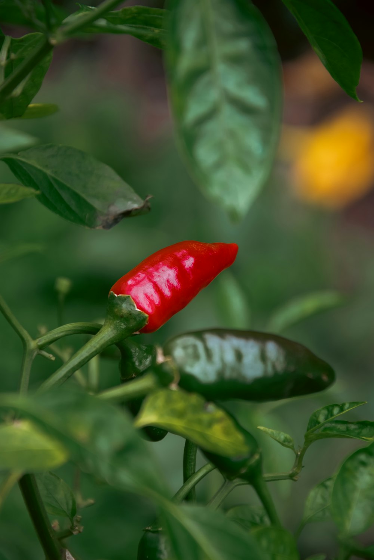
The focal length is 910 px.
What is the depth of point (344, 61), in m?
0.258
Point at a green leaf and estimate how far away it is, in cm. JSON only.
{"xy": [193, 421], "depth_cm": 23.5}
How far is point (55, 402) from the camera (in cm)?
22.1
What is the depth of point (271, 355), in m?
0.277
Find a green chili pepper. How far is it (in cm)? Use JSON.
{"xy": [246, 366], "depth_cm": 27.2}
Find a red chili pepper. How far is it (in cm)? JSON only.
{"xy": [174, 278], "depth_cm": 32.2}
